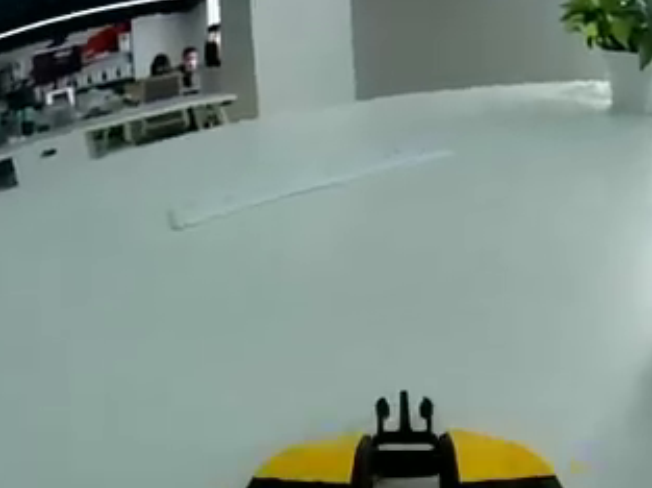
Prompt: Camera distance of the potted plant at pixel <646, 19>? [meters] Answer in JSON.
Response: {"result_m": 0.600}

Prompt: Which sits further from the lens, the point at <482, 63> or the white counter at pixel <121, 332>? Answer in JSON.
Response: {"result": "point at <482, 63>"}

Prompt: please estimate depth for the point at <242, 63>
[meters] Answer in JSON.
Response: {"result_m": 2.661}

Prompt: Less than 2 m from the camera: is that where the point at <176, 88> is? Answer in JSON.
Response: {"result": false}

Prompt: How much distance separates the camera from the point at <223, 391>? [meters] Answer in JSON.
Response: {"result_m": 0.173}

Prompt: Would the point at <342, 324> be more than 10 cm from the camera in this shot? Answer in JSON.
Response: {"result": true}

